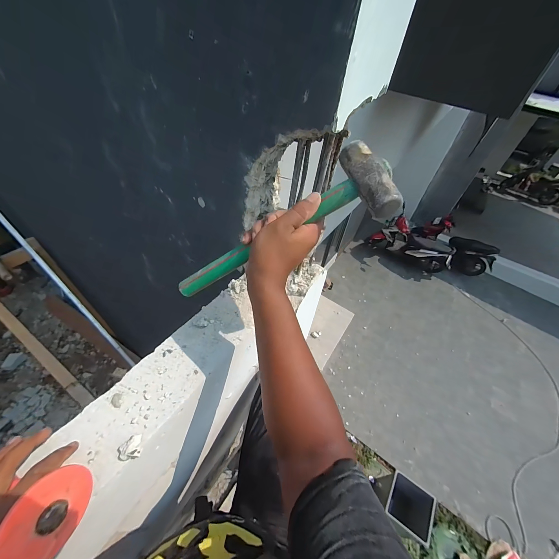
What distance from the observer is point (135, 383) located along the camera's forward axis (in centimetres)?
35.7

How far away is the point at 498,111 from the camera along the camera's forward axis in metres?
0.661

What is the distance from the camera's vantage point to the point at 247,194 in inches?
15.60

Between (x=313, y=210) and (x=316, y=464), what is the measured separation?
0.290m

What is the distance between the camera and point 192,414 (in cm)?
39.8

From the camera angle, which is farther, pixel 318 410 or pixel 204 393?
pixel 204 393

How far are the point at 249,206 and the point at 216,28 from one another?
0.213m

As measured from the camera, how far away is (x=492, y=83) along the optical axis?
0.663m

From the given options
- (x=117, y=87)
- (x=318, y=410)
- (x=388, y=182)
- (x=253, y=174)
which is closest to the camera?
(x=388, y=182)

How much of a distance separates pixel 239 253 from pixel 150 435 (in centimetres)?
26.8

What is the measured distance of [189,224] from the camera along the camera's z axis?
0.560m

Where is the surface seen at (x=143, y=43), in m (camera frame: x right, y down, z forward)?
(-0.193, -0.334, 0.344)

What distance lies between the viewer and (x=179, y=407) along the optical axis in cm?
34.6

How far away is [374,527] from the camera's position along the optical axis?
0.210 metres

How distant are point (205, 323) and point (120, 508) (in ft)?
0.950

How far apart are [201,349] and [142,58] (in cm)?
45.0

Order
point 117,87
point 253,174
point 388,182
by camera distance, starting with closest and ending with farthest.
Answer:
point 388,182, point 253,174, point 117,87

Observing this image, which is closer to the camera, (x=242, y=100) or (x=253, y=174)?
(x=242, y=100)

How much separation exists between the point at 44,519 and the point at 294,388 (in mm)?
260

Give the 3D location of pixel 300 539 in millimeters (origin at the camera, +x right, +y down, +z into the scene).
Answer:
(18, 231, 216)

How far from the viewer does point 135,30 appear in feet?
1.109

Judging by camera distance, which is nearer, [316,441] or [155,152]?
[316,441]

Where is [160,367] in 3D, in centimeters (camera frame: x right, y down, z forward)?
(-18.4, 13.7, 37.7)
